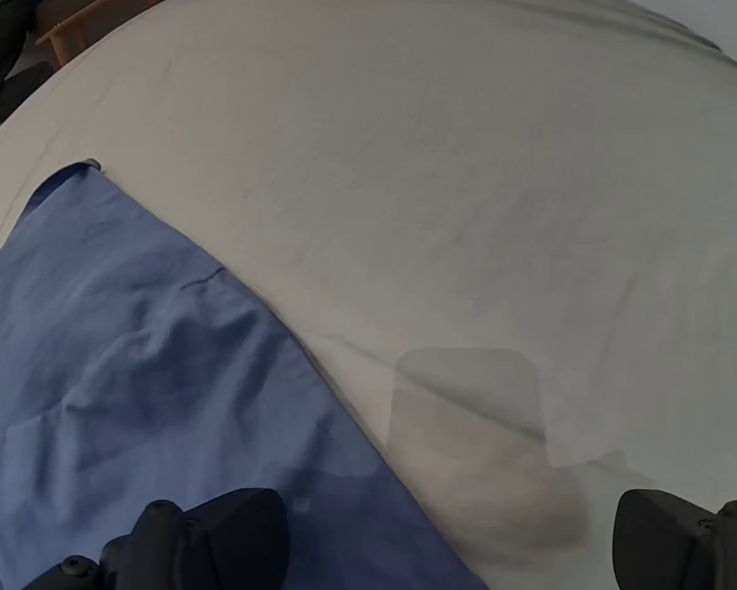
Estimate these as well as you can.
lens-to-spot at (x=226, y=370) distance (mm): 137
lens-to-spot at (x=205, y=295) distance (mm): 156
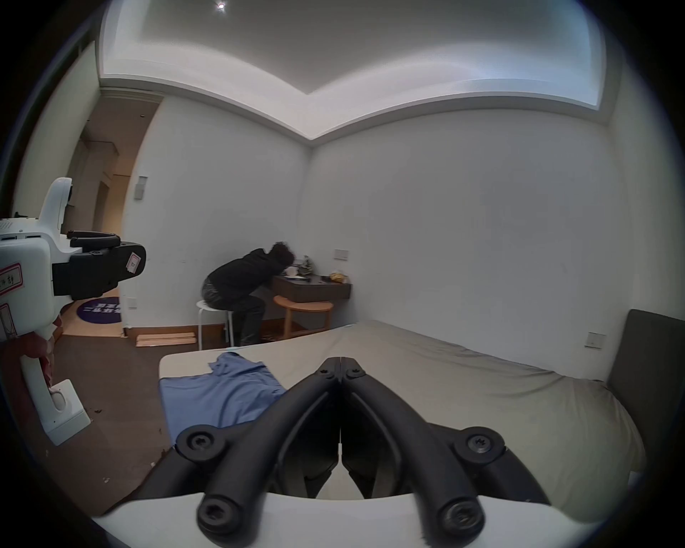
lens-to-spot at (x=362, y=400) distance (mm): 72
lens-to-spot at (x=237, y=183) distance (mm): 1762
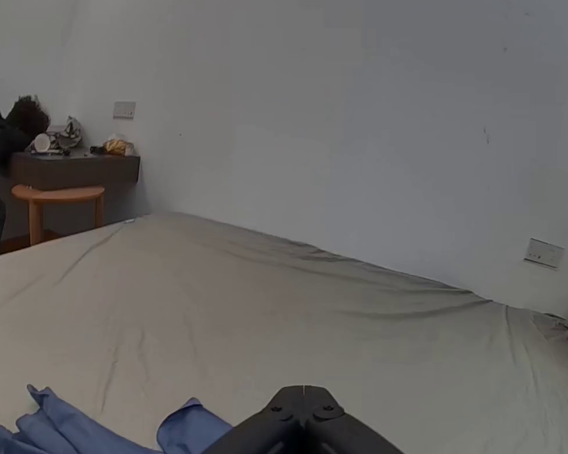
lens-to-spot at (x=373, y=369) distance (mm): 637
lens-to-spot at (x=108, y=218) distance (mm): 1830
